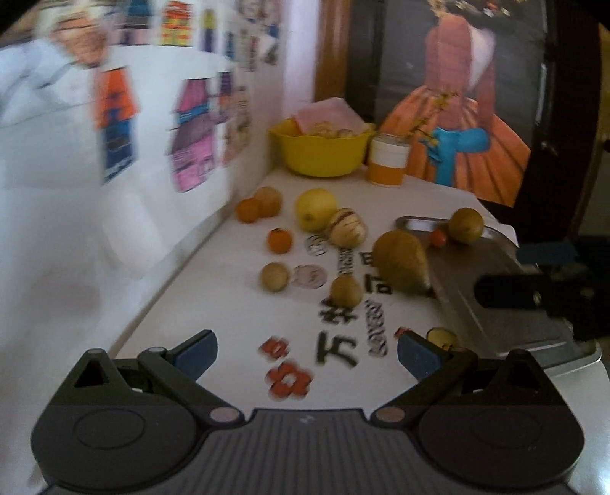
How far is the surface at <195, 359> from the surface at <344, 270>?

21.3 cm

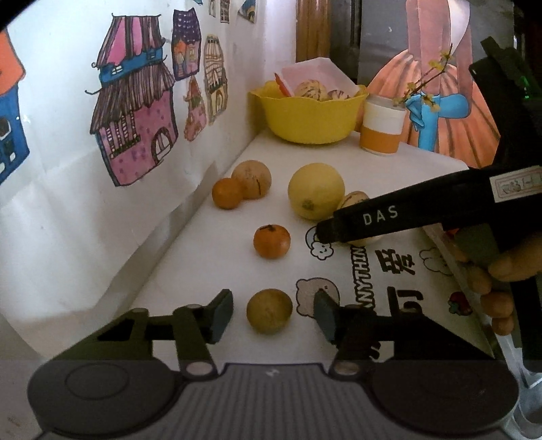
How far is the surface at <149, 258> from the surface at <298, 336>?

13.1 cm

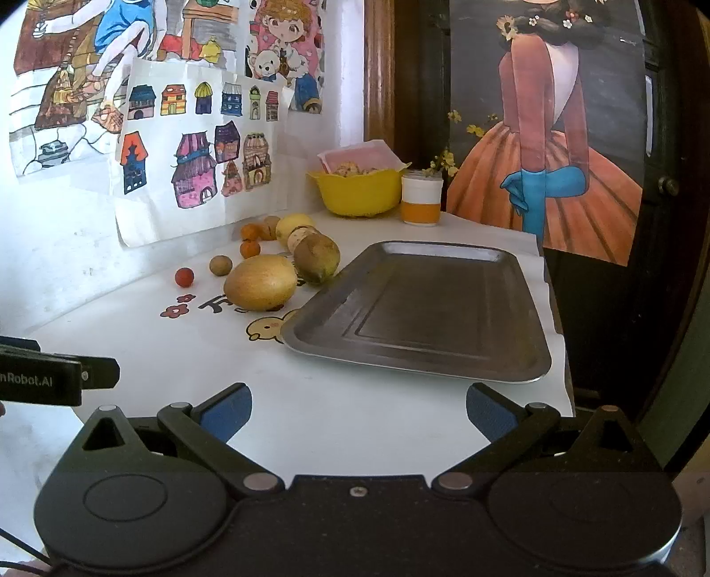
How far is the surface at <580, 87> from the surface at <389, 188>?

65.8 cm

